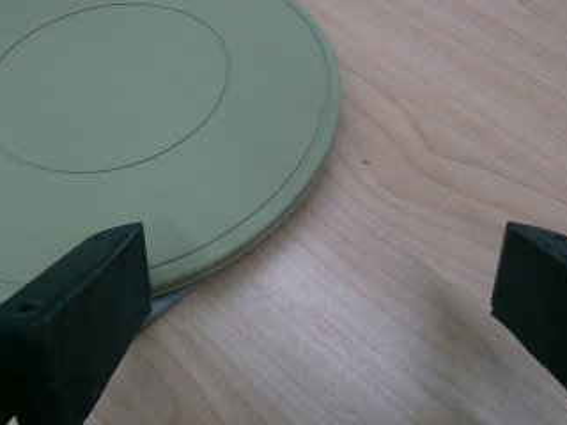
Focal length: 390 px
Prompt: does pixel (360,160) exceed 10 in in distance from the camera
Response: No

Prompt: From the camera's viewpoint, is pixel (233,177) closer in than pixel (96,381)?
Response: No

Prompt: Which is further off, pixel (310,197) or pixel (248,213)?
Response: pixel (310,197)

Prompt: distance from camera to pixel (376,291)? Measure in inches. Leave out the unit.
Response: 4.5

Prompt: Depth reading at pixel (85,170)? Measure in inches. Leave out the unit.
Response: 4.0

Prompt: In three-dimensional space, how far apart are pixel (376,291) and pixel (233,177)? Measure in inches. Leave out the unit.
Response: 2.1

